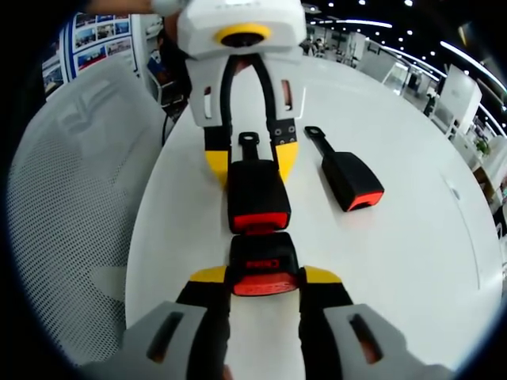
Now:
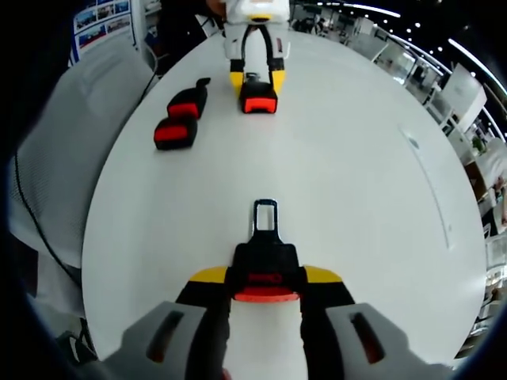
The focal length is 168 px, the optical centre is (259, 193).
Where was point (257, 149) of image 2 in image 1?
[366, 275]
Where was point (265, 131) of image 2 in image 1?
[367, 241]
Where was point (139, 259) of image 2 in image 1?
out of view
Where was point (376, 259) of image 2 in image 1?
out of view
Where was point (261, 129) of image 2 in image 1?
[363, 239]
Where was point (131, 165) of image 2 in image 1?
hidden
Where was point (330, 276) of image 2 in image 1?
on the gripper
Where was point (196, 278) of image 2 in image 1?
on the gripper
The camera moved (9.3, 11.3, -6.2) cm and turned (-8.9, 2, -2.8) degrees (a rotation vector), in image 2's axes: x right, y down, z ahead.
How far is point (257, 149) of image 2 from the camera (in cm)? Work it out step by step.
In image 1: (366, 275)
Lens distortion: too large to triangulate
Depth by eye ≈ 19.2 cm
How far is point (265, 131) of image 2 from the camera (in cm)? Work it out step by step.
In image 1: (367, 241)
Lens distortion: too large to triangulate
Depth by eye ≈ 20.9 cm
